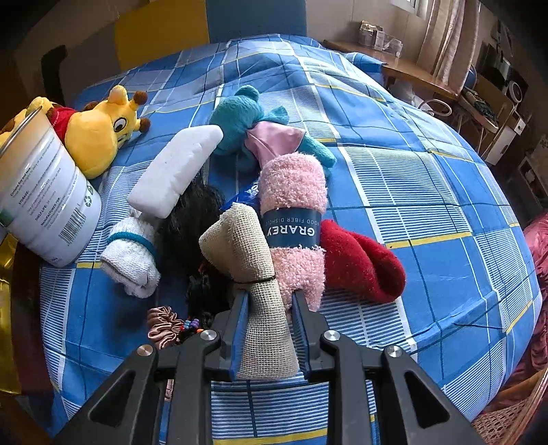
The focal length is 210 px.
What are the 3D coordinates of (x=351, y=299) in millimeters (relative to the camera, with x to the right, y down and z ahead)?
(68, 49, 160)

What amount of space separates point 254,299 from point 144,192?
124mm

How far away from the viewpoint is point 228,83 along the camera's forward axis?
0.341m

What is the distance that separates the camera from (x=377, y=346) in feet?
0.454

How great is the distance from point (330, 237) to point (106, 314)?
216mm

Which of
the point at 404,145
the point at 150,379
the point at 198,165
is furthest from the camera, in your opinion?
the point at 404,145

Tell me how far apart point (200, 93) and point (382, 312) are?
484 mm

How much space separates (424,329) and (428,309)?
2.1 centimetres

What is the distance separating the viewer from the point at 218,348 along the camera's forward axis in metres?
0.074

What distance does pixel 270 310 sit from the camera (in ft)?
0.359

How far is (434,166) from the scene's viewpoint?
24.1cm

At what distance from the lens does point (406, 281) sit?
0.165 meters

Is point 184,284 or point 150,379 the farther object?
point 184,284

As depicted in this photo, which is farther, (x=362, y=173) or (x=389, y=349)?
(x=362, y=173)

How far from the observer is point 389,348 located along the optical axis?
2.65 inches

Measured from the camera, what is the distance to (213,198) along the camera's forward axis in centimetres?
16.7

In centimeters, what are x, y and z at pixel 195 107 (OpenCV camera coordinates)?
(-13.5, -24.0, 31.3)

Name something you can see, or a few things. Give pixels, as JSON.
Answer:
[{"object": "beige mesh cloth", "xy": [253, 274]}]
